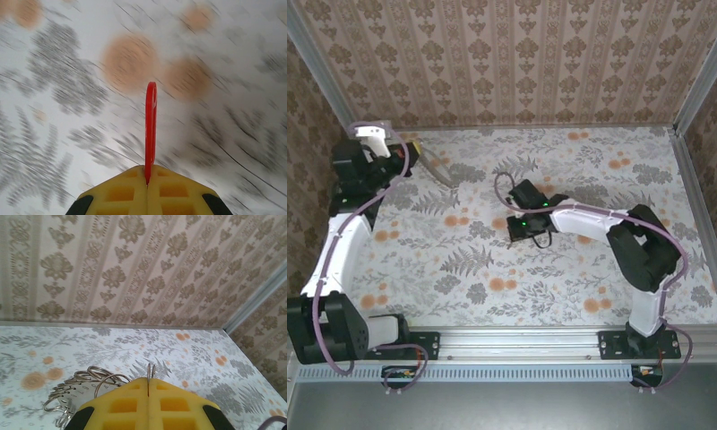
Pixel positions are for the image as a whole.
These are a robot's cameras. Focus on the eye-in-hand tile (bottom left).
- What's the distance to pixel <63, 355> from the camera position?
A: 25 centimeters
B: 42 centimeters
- B
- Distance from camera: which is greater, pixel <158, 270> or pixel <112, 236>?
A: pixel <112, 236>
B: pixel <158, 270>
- B
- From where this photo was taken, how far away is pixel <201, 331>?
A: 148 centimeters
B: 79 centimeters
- B
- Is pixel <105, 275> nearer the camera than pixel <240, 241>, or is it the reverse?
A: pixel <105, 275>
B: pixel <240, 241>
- A
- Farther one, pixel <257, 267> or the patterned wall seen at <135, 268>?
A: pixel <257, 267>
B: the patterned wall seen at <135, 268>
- A
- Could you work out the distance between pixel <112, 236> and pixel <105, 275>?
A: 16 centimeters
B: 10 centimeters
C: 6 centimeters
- B
